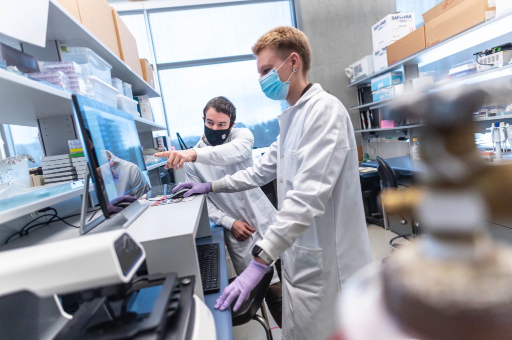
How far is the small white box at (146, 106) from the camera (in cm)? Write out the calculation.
Endpoints: (141, 95), (149, 121)
Physical span ~ 25.3 cm
Span in the image = sqrt((149 - 141)**2 + (121 - 95)**2) = 27 px
Focal length ~ 270 px
Distance from the camera = focal length * physical span / span in the image = 270 * 25.3 / 27 = 253.0 cm
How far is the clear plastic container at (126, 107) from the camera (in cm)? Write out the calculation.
Endpoints: (117, 94), (139, 116)
Physical span ~ 20.2 cm
Span in the image = sqrt((139 - 117)**2 + (116 - 94)**2) = 31 px
Distance from the camera = focal length * physical span / span in the image = 270 * 20.2 / 31 = 175.9 cm
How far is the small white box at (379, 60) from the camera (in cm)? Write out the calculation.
Endpoints: (379, 48), (381, 69)
Physical span ~ 25.3 cm
Span in the image = sqrt((381 - 379)**2 + (69 - 48)**2) = 21 px
Distance from the camera = focal length * physical span / span in the image = 270 * 25.3 / 21 = 325.3 cm
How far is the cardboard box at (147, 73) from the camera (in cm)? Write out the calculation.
Endpoints: (146, 59), (151, 87)
Physical span ~ 26.8 cm
Span in the image = sqrt((151 - 146)**2 + (87 - 59)**2) = 28 px
Distance from the camera = focal length * physical span / span in the image = 270 * 26.8 / 28 = 258.4 cm
